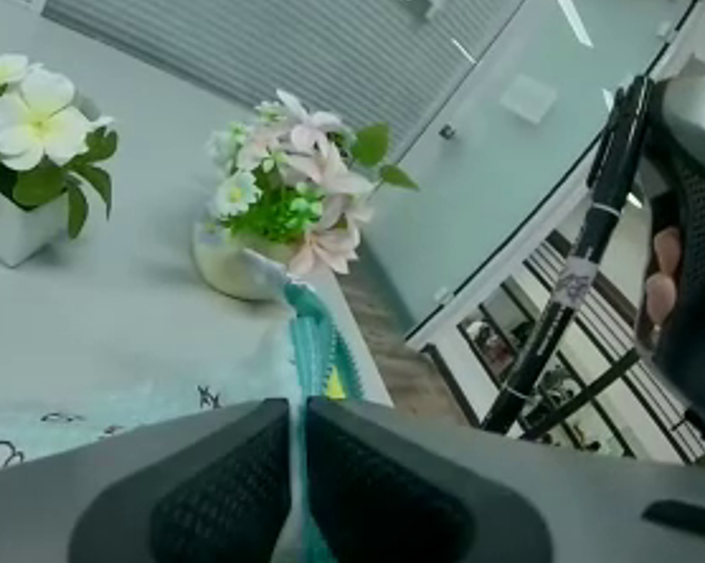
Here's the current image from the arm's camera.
Could you check if the surface at 549,429 is closer to the camera than 0.96 m? Answer yes or no.
No.
Could you check if the surface at 95,277 is closer to the camera than 0.48 m? Answer yes or no.
Yes.
Could you check if the surface at 64,87 is closer to the camera than 0.079 m? Answer yes or no.
No.
Could you check if the surface at 366,31 is closer to the camera than 0.37 m? Answer yes or no.
No.
Could you check if the surface at 396,320 is closer to the camera than 3 m? Answer yes or no.
Yes.
Could you check if the surface at 549,168 is closer to the camera than 1.1 m? Answer yes or no.
No.
Give the depth of the surface at 564,143 relative to the camera. (Unit: m)
1.72
